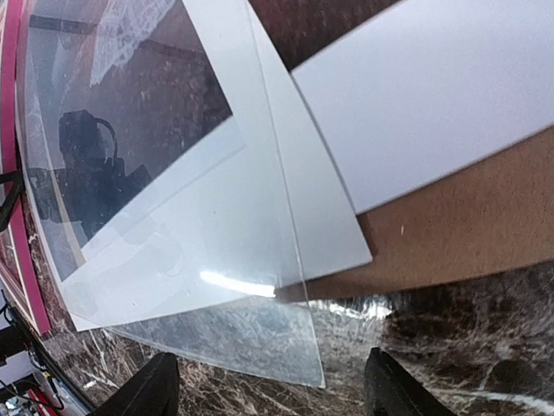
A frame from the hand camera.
**6.2 cm: is the point at (351, 79) farther than that from the camera?**
Yes.

**Report the depth value at the point at (129, 16).**
12.7 cm.

**Need depth of the point at (184, 314) from the camera.**
15.0 cm.

**Please compute the straight-line distance between the point at (351, 79) and the point at (61, 271).**
28.6 cm.

